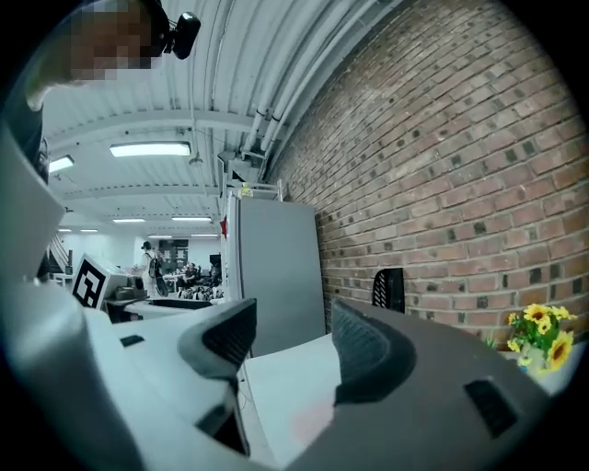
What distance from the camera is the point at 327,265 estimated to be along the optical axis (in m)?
0.914

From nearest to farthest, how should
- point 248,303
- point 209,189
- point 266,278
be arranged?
1. point 248,303
2. point 266,278
3. point 209,189

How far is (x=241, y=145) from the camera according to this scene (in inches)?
73.69

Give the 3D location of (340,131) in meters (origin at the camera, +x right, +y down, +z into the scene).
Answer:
(0.303, -0.668, 0.757)

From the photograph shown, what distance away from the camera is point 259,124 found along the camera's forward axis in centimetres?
119.3

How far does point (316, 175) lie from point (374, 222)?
0.610 metres

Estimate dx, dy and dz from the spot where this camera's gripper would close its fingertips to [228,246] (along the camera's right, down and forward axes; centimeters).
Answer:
(-31.3, 1.3, 54.3)

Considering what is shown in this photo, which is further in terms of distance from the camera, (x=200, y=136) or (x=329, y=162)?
(x=200, y=136)

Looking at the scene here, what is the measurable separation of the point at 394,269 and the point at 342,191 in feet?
1.660

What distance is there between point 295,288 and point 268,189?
1.077m

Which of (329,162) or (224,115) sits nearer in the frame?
(329,162)

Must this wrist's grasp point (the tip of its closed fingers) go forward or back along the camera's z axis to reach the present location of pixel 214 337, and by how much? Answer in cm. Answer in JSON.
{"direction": "back", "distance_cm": 5.7}

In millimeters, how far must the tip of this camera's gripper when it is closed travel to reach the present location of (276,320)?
714

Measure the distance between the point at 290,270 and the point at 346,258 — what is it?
12.98 inches

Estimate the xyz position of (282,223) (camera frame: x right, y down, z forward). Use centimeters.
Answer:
(-6.6, -6.3, 80.9)

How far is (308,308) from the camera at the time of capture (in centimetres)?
77.7

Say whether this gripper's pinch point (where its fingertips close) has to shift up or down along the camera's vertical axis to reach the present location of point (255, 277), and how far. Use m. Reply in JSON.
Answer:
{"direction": "down", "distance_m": 0.171}

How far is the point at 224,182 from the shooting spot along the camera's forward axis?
3.948 ft

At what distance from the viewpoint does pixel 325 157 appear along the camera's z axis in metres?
0.907

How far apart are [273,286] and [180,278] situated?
4.094 metres

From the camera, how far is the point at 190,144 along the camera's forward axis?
125.9cm

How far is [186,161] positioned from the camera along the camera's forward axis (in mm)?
1926

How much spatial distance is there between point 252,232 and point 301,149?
3.207 feet

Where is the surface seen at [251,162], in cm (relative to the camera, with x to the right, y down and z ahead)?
(-62.0, -106.6, 189.2)

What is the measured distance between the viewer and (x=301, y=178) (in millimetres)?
1217

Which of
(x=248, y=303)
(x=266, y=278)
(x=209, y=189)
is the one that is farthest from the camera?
(x=209, y=189)

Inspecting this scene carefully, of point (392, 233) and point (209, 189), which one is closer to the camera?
point (392, 233)
